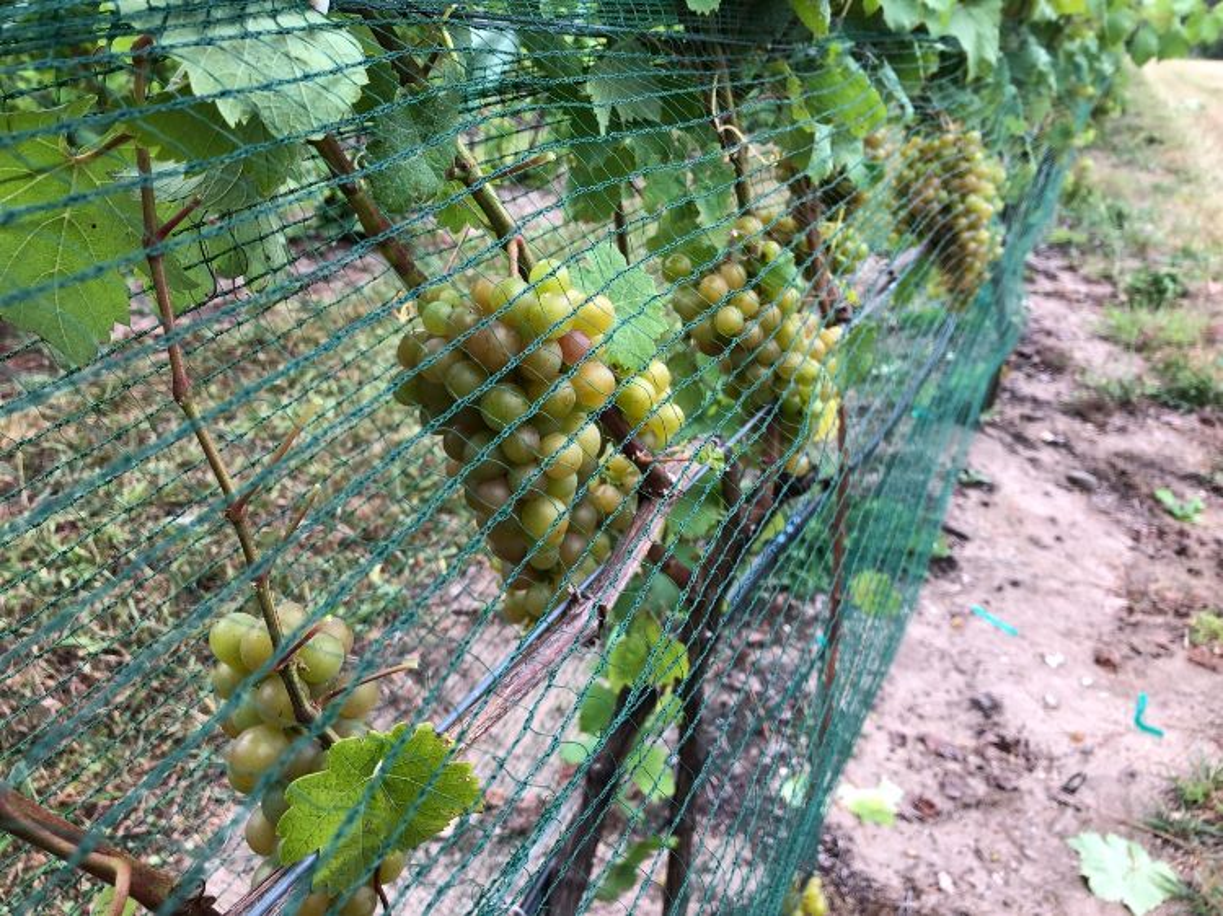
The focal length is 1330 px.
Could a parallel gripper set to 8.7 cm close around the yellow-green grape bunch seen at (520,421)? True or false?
False
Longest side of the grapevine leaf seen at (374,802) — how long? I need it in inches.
3.5
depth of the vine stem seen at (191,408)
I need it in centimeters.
54.8
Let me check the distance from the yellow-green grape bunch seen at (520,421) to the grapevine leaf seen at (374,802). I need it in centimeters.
19.0
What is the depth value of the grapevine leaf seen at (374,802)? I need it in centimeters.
56.9
